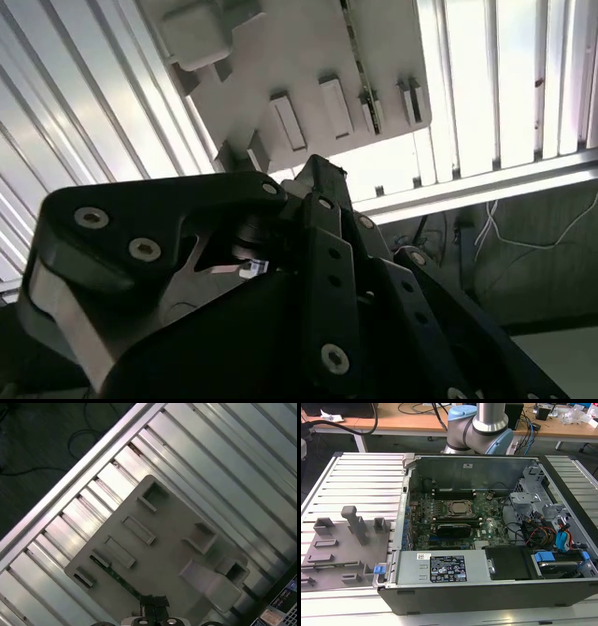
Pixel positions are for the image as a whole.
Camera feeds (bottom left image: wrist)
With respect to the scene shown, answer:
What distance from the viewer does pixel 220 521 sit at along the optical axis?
0.38 meters

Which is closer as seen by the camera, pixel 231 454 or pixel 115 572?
pixel 115 572

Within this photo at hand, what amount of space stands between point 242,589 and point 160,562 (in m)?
0.14

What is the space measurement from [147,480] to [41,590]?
243mm

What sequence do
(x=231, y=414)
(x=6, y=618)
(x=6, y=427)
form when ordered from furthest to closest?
(x=6, y=427) → (x=231, y=414) → (x=6, y=618)

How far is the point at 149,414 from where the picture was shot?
37.9 centimetres

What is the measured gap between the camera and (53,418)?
1.19 metres

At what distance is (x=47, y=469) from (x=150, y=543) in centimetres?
101.0

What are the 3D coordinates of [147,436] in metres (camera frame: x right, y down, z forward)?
(-0.002, -0.129, 0.378)

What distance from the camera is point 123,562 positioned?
1.128 feet

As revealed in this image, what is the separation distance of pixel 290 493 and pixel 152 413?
26.8 centimetres

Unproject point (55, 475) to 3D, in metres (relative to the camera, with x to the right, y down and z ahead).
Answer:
(-0.482, -0.204, 1.171)

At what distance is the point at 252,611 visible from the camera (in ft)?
1.18

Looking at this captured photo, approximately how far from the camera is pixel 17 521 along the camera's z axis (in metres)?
1.14

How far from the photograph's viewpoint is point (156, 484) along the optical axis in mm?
336

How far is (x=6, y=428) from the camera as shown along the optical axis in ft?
3.83

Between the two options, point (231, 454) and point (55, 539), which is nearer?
point (55, 539)
